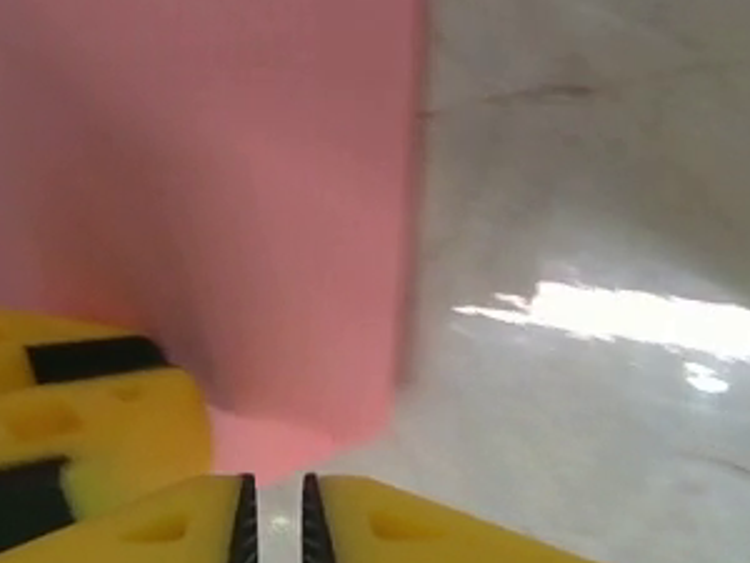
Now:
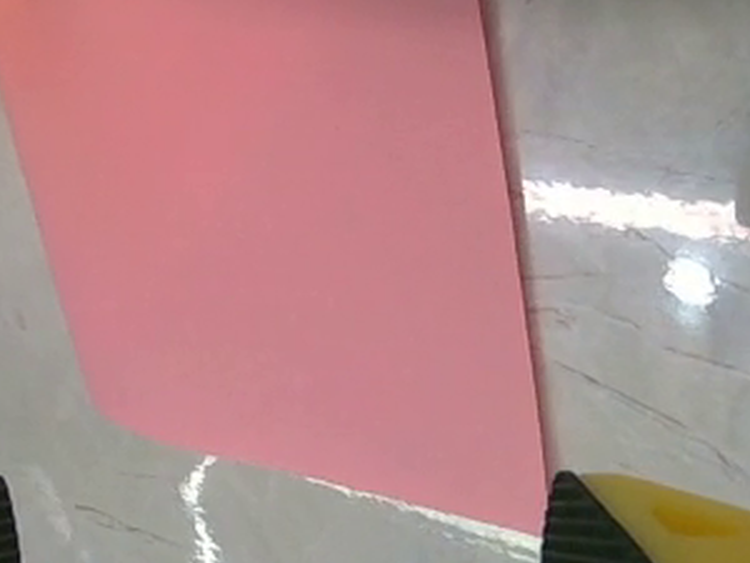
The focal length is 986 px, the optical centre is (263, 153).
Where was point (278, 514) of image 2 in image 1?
out of view
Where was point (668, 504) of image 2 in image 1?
on the gripper
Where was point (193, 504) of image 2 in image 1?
out of view
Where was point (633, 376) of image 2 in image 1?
out of view
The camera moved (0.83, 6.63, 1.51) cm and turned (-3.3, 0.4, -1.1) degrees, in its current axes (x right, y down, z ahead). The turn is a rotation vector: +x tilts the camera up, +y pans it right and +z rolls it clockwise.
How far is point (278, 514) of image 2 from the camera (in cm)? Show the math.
Match in image 1: out of view, so can't triangulate
Estimated depth ≈ 18.3 cm
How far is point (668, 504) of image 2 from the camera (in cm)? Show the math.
Match in image 1: it moves with the camera, so can't triangulate
Estimated depth ≈ 8.1 cm
